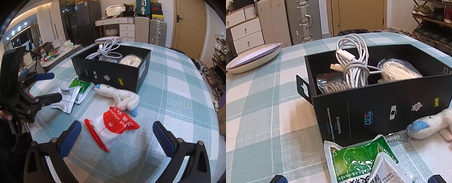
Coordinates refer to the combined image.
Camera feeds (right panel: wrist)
I want to know how far the shoe rack located at (440, 11) is from the white plush toy located at (443, 124). A rough figure will do.
1681 mm

Distance of the shoe rack located at (440, 11) from the lens? A rough figure will do.
1305 mm

Seen from the camera, which is farther off, the green sachet located at (359, 156) or point (284, 85)?
point (284, 85)

How much distance separates the camera from the black box located at (386, 108)? A rough figure will do.
165 mm

Depth estimate for the white plush toy located at (443, 124), please. A rough figure will do.
165 mm

